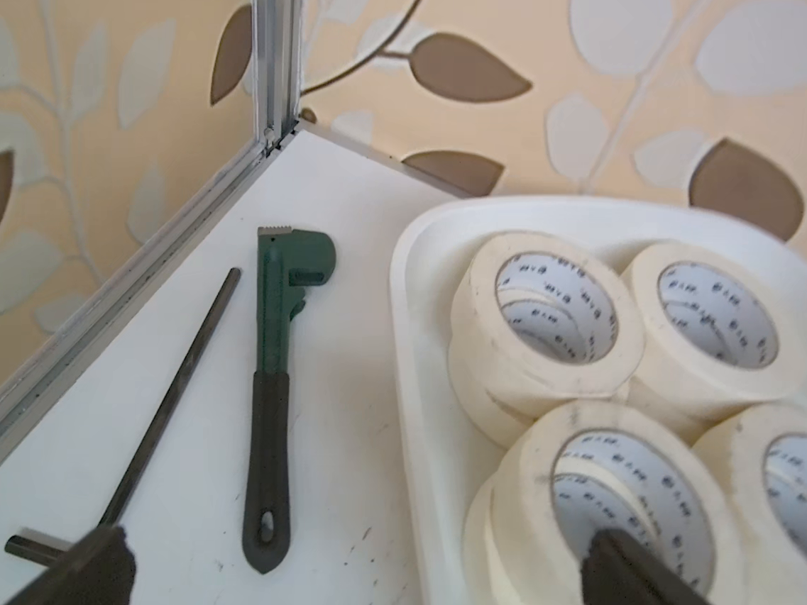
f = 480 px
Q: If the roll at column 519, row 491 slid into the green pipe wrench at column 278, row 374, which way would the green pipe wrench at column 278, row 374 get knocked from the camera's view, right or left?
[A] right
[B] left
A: B
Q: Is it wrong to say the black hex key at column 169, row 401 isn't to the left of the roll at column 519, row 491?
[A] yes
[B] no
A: A
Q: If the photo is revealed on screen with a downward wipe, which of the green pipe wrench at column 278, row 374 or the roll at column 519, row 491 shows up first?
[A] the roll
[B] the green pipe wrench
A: B
